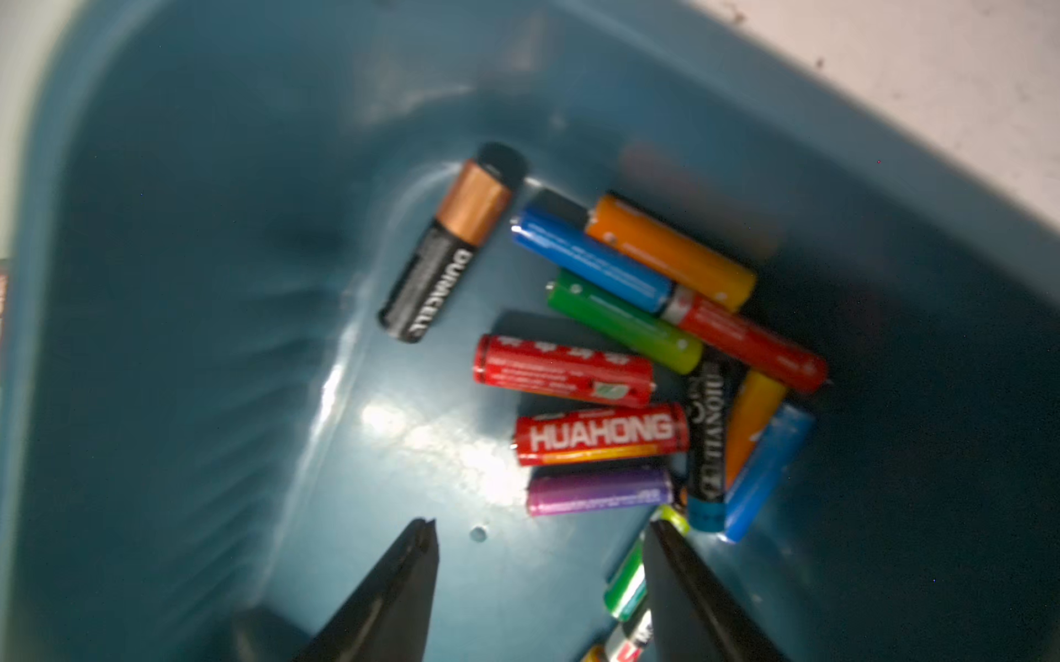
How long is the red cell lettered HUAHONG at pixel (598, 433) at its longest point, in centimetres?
Around 4.8 cm.
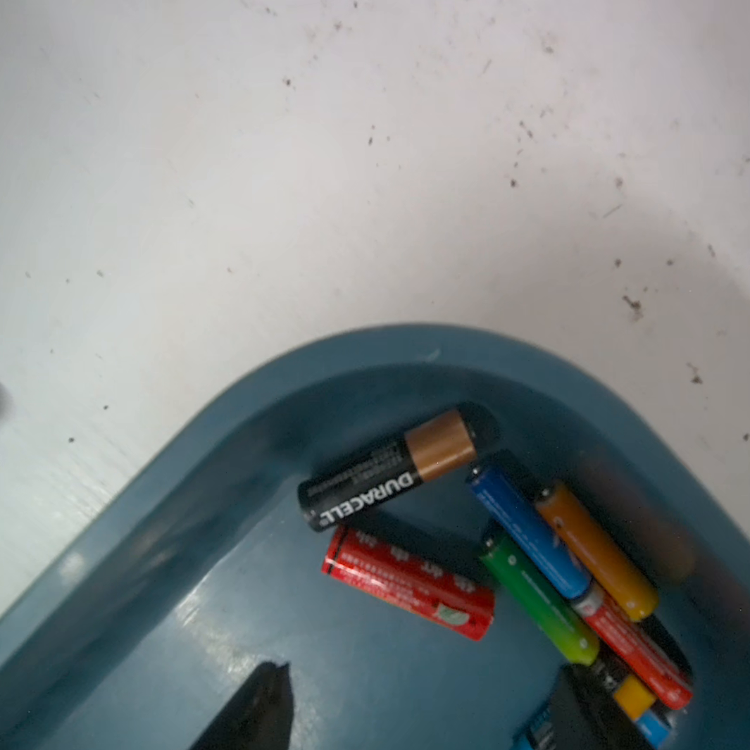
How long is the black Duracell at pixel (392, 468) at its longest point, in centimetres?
Around 5.0 cm.
